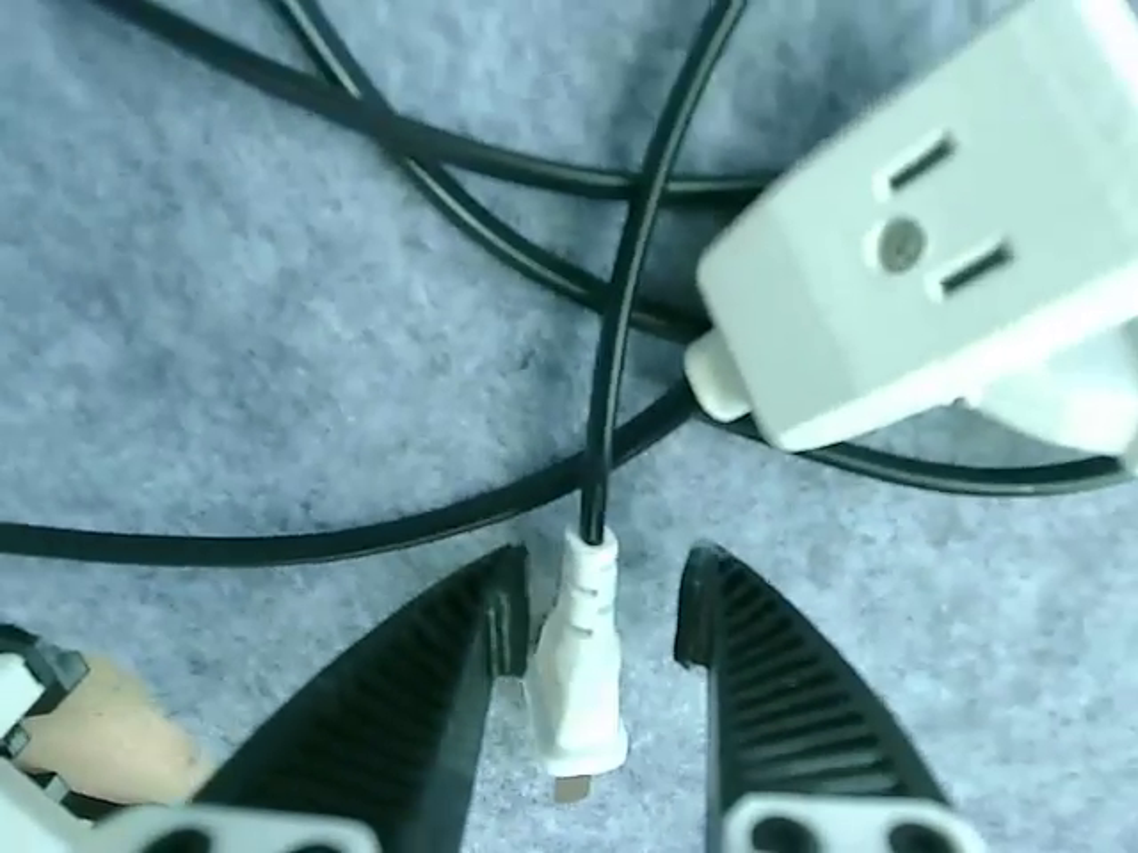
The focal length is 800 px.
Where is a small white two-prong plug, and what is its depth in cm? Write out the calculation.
Position in the image: (582, 667)
Edge pixels: (533, 655), (621, 651)
Apparent size = sqrt((621 - 533)^2 + (655 - 651)^2) = 88 px
Actual size ≈ 1.4 cm
Distance from the camera = focal length * actual size / apparent size = 800 * 1.4 / 88 = 12.7 cm
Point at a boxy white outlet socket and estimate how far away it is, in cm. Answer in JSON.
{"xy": [925, 267], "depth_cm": 8.1}
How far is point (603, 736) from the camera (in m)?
0.124
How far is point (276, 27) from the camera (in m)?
0.102
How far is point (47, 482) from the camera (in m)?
0.134
